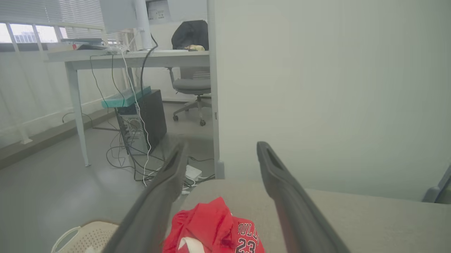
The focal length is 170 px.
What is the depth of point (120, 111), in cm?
132.7
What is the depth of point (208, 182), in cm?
61.7
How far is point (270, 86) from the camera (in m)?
0.705
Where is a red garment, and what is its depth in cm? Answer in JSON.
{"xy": [226, 233], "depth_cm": 29.7}
